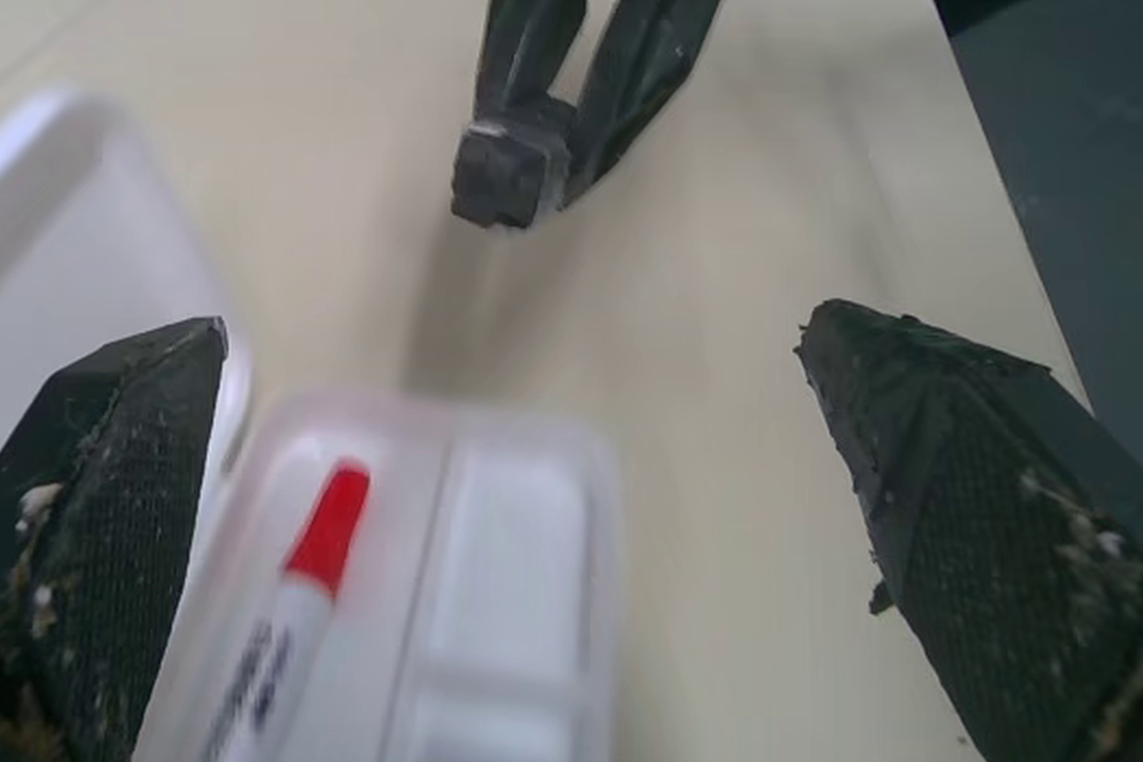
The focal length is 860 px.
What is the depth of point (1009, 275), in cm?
26.3
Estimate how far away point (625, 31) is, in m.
0.16
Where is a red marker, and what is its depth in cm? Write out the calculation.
Pixel: (264, 689)
Edges: (259, 618), (318, 642)
Size in pixels = sqrt((318 - 259)^2 + (642 - 618)^2) = 64 px
Real size ≈ 1.3 cm
Distance = focal length * real size / size in pixels = 860 * 1.3 / 64 = 17.5 cm
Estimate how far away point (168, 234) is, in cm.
18.5
